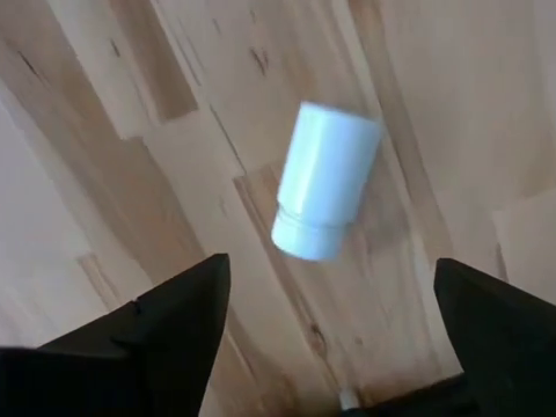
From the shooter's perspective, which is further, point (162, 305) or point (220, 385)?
point (220, 385)

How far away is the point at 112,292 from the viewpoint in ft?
0.79

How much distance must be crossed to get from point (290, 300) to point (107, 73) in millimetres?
169

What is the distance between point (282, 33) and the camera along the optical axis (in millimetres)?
202

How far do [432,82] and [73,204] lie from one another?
219mm

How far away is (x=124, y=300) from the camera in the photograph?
0.24m

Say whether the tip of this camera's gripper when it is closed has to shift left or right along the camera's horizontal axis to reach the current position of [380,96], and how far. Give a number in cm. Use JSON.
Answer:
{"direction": "right", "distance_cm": 4.1}

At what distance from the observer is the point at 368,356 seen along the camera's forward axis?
0.839 feet

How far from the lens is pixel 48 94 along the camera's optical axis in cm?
20.8

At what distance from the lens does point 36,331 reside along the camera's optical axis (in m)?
0.25

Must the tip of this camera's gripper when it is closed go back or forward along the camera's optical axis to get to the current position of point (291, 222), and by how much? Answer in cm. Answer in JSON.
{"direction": "forward", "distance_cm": 7.5}

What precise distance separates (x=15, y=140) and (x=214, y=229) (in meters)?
0.12

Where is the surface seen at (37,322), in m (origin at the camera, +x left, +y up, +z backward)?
(0.150, -0.072, -0.244)

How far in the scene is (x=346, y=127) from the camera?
0.17m

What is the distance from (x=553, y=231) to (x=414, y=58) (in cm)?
15.0

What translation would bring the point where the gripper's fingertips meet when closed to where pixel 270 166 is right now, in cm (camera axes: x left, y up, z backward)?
(2.2, 4.5, -11.2)

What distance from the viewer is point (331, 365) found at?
25.7cm

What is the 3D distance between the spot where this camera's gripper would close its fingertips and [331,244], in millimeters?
77

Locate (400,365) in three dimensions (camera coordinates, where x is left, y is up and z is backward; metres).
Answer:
(-0.087, -0.111, -0.258)

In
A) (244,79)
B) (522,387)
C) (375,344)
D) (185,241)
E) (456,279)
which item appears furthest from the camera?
(375,344)

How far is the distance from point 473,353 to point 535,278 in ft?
0.69

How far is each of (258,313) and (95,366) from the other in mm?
203

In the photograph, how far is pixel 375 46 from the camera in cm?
20.5

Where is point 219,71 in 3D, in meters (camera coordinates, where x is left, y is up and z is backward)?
(0.031, 0.074, -0.207)

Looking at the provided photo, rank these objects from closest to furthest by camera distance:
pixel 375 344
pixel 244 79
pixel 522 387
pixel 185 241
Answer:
pixel 522 387
pixel 244 79
pixel 185 241
pixel 375 344

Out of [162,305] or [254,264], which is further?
[254,264]

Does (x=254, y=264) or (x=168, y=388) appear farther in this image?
(x=254, y=264)
